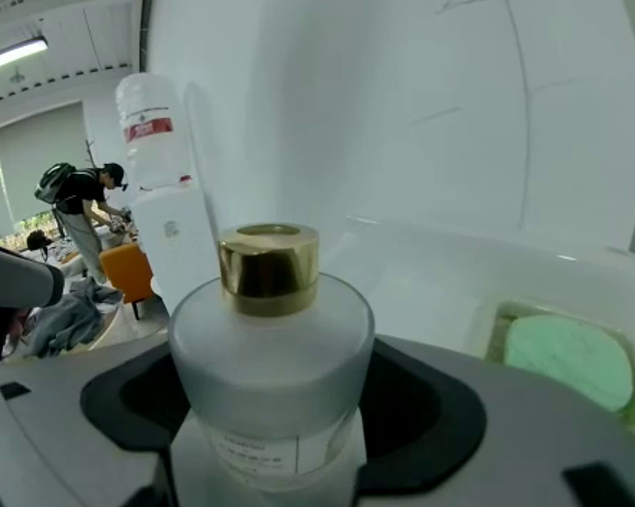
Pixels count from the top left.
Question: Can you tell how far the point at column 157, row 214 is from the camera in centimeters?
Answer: Around 67.1 cm.

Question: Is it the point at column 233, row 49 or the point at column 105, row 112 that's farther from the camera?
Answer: the point at column 105, row 112

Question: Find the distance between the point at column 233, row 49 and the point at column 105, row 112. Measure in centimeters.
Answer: Just about 365.5 cm.

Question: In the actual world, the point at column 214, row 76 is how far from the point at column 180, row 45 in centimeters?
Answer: The distance is about 52.9 cm.

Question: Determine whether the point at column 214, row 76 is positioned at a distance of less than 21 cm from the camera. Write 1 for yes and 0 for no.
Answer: 0

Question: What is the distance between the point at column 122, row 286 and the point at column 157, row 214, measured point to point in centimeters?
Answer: Looks like 92.1 cm.

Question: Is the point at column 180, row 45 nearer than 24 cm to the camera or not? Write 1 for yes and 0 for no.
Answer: 0

